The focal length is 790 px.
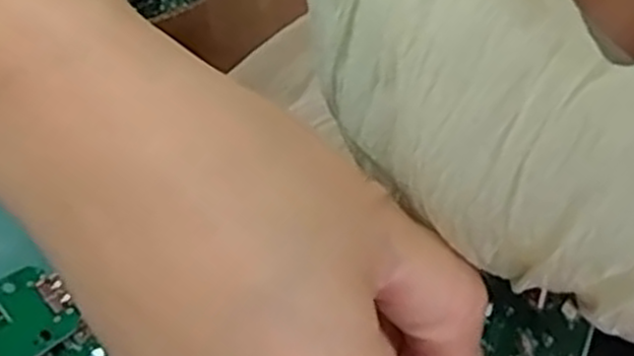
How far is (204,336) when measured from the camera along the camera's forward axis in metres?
0.135

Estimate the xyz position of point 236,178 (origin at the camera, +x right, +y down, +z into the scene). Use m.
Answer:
(-0.014, 0.000, 0.139)

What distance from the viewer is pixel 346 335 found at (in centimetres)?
13.8

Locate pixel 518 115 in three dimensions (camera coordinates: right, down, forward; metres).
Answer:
(0.033, -0.011, 0.130)

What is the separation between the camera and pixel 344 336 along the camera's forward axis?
0.453 feet

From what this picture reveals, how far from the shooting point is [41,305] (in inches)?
10.51

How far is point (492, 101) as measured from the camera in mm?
133

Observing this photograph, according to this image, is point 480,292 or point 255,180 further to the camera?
point 480,292

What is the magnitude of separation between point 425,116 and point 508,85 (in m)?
0.020

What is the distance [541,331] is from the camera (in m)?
0.187

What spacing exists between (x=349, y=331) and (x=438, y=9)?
59mm

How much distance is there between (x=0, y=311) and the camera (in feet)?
0.855

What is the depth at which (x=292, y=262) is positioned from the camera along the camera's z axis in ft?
0.449

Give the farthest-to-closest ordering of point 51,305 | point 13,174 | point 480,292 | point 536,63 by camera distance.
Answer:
point 51,305
point 480,292
point 13,174
point 536,63

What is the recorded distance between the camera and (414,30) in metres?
0.144

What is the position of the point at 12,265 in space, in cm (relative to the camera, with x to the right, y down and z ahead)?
(-10.5, 3.0, 27.4)

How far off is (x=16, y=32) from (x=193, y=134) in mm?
36

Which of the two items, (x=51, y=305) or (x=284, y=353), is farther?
(x=51, y=305)

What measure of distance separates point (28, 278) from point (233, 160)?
6.26 inches

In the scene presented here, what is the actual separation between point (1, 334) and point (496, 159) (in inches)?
7.31

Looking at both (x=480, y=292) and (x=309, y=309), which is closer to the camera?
(x=309, y=309)

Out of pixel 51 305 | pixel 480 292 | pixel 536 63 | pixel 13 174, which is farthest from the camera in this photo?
pixel 51 305
